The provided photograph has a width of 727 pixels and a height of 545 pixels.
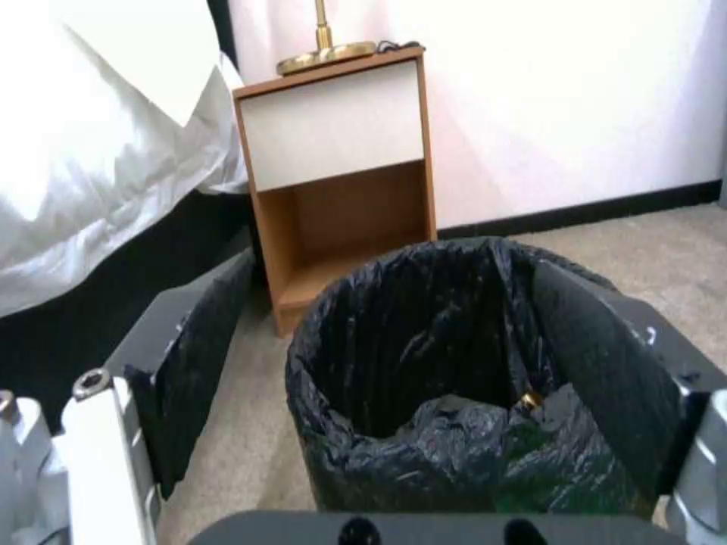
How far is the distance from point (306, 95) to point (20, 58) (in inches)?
18.61

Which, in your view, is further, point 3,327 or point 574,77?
point 574,77

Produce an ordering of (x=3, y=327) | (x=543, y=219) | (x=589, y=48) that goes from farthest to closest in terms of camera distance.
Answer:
(x=543, y=219)
(x=589, y=48)
(x=3, y=327)

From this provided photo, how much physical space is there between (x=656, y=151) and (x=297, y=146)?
101.3cm

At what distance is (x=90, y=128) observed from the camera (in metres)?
0.416

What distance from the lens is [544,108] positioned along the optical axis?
1.036 m

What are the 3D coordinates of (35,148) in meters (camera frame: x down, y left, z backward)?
(-0.086, 0.307, -0.343)

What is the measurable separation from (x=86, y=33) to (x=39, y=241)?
7.92 inches

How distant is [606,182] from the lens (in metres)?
1.080

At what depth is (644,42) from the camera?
971mm

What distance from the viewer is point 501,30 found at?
0.989m

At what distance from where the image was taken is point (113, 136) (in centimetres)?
45.0

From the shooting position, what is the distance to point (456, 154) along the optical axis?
3.571ft

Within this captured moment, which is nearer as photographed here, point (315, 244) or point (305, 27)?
point (305, 27)

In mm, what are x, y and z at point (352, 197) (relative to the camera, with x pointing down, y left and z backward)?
(-169, 33, -1138)

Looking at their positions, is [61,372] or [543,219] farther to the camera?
[543,219]

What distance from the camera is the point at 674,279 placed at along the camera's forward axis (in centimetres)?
80.4

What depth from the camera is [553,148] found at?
106.5 centimetres

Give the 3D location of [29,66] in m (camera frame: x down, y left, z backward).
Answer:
(-0.146, 0.320, -0.350)

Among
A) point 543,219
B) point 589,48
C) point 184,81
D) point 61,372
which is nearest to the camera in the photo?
point 61,372

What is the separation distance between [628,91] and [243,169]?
103.6cm

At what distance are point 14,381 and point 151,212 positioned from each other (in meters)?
0.224

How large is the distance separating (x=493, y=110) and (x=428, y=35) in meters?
0.241
